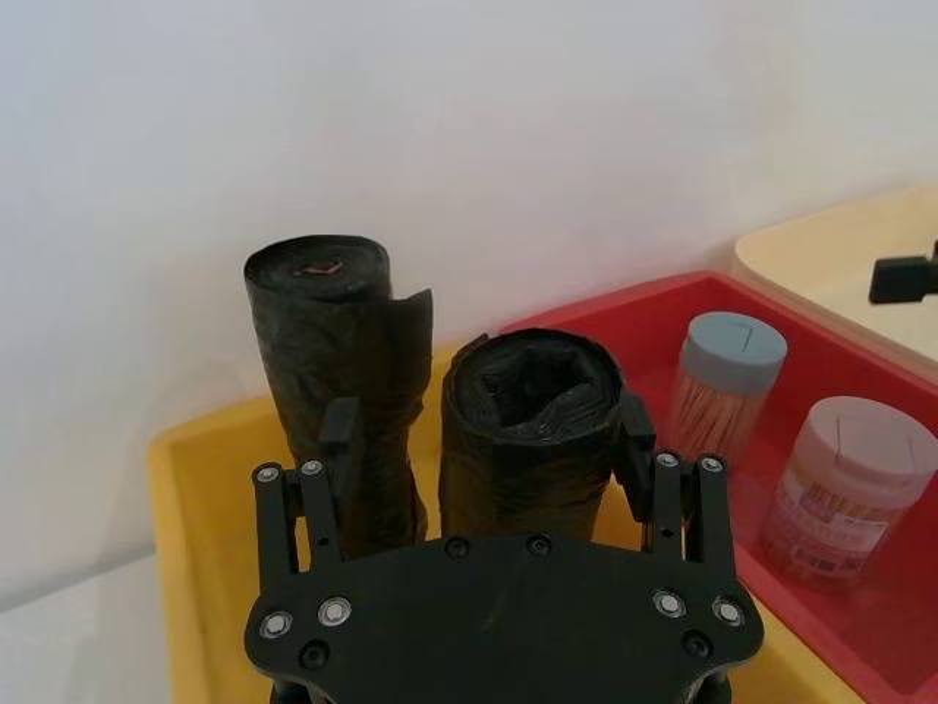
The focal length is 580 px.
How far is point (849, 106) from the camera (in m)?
0.450
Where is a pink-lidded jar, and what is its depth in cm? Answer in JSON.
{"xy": [865, 461], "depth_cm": 23.5}
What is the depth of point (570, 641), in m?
0.107
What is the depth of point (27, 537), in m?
0.258
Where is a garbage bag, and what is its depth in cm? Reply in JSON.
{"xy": [337, 338], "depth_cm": 18.2}
